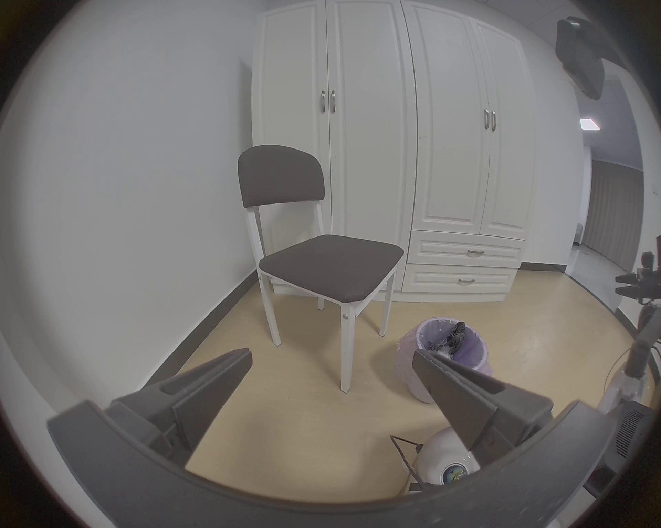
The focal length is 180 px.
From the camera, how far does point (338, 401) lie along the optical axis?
522 mm

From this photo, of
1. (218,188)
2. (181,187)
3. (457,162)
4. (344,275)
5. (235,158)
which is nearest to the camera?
(344,275)

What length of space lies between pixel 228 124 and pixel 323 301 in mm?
1187

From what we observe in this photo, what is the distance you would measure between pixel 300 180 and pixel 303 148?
25.8cm

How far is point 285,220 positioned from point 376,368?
814mm

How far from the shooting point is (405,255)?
0.897 m

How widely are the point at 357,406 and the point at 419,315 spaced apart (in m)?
0.609

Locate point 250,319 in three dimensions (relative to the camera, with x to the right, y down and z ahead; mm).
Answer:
(-439, 300, 917)

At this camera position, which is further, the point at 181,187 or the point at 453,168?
the point at 453,168

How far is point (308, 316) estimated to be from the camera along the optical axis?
95.0 cm

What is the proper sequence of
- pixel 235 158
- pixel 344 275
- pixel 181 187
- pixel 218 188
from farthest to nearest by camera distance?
pixel 235 158
pixel 218 188
pixel 181 187
pixel 344 275

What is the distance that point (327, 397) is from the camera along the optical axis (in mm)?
534

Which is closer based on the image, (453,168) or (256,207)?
(453,168)

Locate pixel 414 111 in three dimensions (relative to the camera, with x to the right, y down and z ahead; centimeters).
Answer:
(38.0, -69.0, 59.8)

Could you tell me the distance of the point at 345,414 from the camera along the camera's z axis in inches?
18.76

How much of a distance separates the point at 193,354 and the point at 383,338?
2.980 feet

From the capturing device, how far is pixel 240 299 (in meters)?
1.081

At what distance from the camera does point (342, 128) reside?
685mm

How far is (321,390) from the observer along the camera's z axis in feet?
1.843

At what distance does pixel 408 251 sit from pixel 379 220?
0.228 meters

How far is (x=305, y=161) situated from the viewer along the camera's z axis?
2.108ft

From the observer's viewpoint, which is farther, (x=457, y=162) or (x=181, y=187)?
(x=457, y=162)

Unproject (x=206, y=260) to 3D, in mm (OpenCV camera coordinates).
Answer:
(-627, -22, 795)
